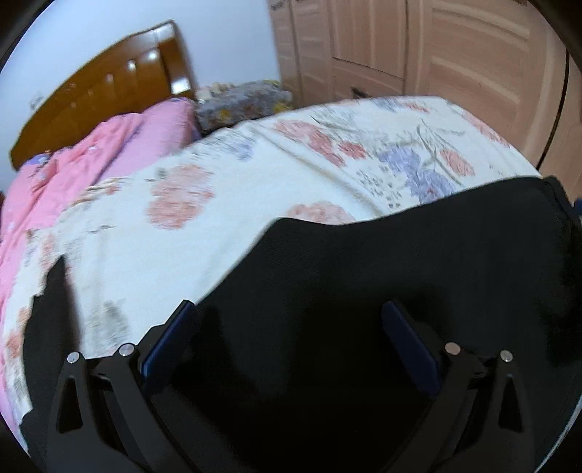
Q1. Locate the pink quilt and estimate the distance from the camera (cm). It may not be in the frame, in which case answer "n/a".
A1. (108,145), 66.1 cm

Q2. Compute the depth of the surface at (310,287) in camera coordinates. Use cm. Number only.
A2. 11.9

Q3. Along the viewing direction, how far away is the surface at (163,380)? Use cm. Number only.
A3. 6.7

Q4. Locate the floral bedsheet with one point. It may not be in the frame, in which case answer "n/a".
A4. (226,189)

